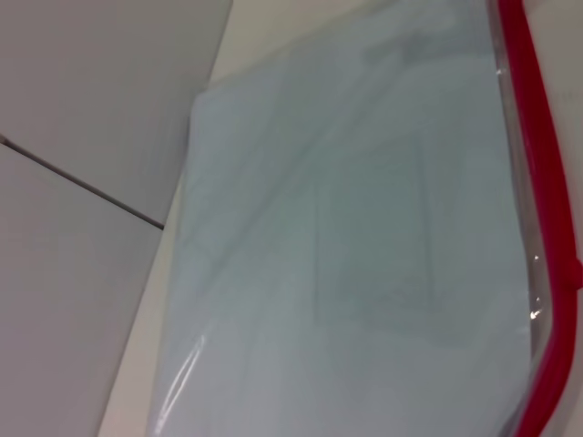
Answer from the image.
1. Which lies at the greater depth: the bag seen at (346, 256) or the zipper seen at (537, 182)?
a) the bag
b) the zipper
a
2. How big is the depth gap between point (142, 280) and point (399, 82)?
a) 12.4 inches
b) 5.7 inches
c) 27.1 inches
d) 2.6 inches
d
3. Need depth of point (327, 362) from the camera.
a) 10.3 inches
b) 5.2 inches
a
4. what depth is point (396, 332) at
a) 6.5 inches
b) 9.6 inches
b
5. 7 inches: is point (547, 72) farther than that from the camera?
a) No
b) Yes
b
